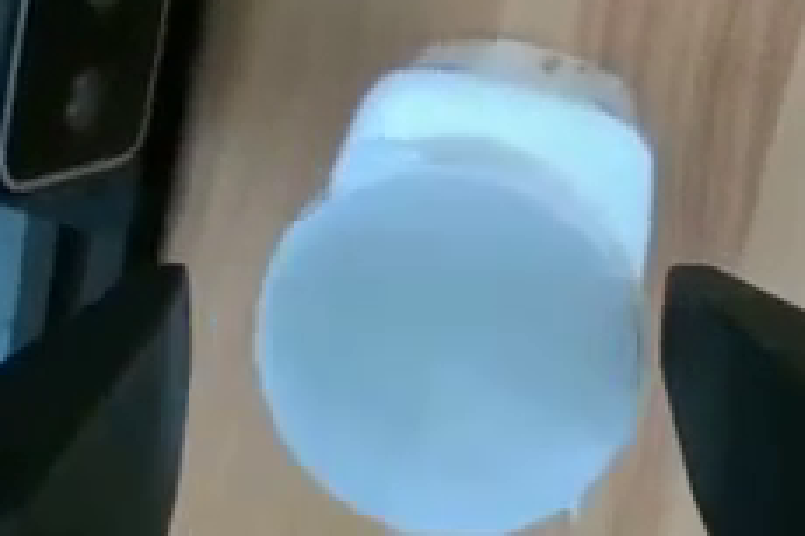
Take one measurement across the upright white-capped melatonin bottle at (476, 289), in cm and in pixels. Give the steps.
Real span ≈ 3.8 cm
Edge pixels: (267, 277), (648, 300)
Span in the image = √((648 − 267)² + (300 − 277)²) = 382 px
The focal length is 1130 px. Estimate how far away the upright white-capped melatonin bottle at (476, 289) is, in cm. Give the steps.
Depth = focal length × real span / span in the image = 1130 × 3.8 / 382 = 11.2 cm
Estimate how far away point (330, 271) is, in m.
0.114
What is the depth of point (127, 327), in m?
0.086
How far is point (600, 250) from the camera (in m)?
0.109
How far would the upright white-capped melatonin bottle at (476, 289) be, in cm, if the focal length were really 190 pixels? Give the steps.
Depth = focal length × real span / span in the image = 190 × 3.8 / 382 = 1.9 cm
